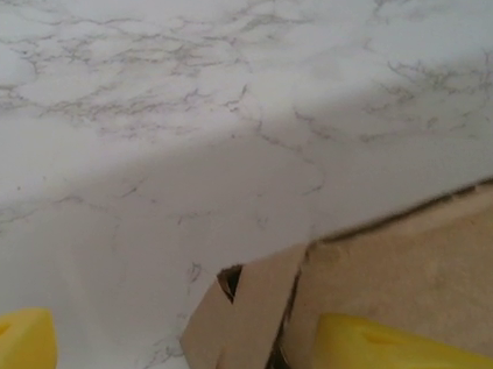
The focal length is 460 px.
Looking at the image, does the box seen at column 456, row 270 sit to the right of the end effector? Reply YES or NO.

YES.

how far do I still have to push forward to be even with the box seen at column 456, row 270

34 mm.

